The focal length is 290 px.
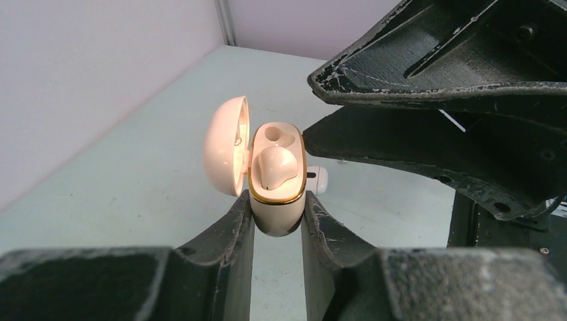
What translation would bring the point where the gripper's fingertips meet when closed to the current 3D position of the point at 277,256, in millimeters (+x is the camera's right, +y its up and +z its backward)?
(-10, -119, -262)

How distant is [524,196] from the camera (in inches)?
5.58

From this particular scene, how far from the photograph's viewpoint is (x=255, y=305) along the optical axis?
0.369 m

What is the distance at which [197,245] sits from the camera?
7.9 cm

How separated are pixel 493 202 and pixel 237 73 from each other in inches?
28.07

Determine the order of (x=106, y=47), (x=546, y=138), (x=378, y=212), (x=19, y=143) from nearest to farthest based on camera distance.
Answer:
(x=546, y=138), (x=378, y=212), (x=19, y=143), (x=106, y=47)

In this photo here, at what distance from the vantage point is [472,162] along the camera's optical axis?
0.146 m

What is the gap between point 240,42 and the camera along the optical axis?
3.048 feet

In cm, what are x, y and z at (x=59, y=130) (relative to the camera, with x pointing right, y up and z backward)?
(-44.8, 6.2, -56.5)

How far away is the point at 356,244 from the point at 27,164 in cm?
67.7

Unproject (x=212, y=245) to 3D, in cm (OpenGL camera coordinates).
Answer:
(-2.0, -2.3, -7.8)

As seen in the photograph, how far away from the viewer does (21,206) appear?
1.713ft

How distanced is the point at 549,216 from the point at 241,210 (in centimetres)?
49.1

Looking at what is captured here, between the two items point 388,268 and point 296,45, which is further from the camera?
point 296,45

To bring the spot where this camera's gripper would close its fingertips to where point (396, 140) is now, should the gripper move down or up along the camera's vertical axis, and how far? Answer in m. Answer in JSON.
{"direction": "up", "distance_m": 0.028}

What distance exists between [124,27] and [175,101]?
18.7cm

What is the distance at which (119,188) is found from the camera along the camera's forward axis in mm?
529

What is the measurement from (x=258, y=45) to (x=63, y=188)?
647 mm

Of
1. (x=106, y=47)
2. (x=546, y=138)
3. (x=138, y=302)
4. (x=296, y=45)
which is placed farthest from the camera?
(x=296, y=45)

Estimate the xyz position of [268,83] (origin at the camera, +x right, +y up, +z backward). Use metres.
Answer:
(-0.043, 0.196, -0.723)

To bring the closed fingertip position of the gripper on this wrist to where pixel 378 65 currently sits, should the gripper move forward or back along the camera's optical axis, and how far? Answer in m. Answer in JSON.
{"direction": "back", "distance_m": 0.041}

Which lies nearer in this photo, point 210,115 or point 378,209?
point 378,209

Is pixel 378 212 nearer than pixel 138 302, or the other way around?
pixel 138 302

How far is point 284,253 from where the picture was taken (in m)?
0.413

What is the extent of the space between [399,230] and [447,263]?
1.390ft

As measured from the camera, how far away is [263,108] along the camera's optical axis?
0.655 metres

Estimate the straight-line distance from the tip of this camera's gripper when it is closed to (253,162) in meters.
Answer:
0.042
